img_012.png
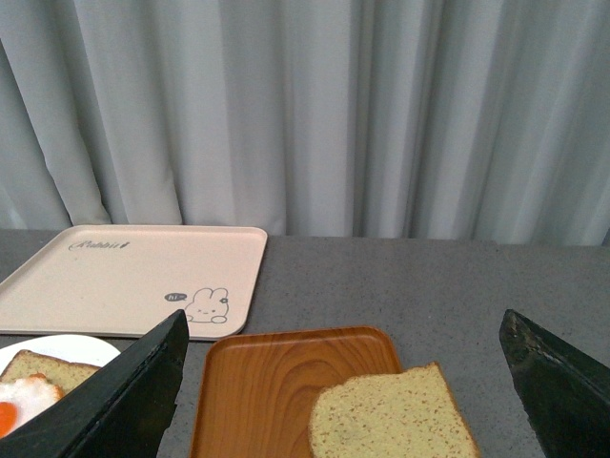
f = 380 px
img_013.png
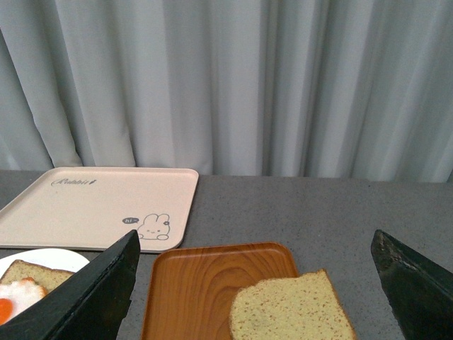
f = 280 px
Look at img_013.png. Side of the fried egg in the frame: left.
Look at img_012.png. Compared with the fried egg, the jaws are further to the right in the image.
